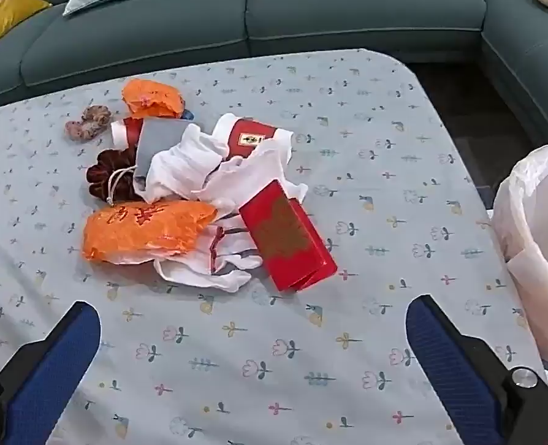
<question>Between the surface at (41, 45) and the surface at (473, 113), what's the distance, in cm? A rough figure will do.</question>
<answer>Best guess: 140 centimetres.</answer>
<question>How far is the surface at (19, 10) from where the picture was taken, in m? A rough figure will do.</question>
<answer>Estimated at 1.03 metres.</answer>
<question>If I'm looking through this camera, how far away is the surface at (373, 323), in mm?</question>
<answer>About 309 millimetres.</answer>
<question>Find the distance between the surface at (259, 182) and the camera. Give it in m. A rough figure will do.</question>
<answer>That's 0.37 metres.</answer>
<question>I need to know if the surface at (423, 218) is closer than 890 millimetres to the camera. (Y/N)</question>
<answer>Y</answer>
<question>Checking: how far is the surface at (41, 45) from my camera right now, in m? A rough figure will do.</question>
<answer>The camera is 0.89 metres from the surface at (41, 45).</answer>
